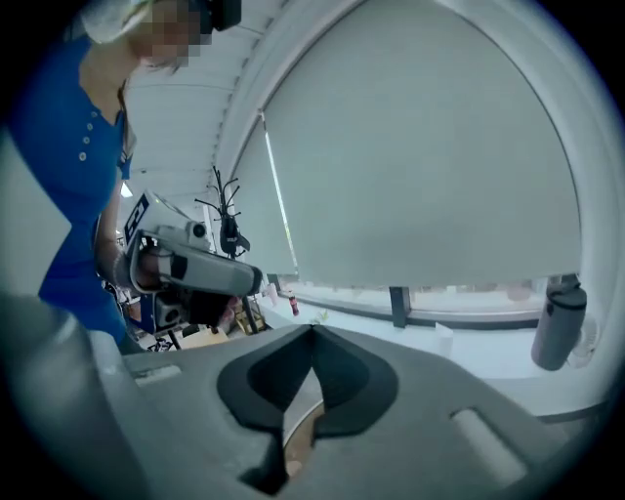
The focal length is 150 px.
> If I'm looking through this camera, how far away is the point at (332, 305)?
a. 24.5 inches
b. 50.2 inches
b
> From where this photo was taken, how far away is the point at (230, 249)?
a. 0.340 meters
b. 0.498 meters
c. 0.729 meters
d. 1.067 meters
d
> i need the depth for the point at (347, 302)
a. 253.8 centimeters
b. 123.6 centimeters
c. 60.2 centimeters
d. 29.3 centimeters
b
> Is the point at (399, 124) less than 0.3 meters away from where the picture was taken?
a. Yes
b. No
b
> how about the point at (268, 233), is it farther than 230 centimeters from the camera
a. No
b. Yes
a
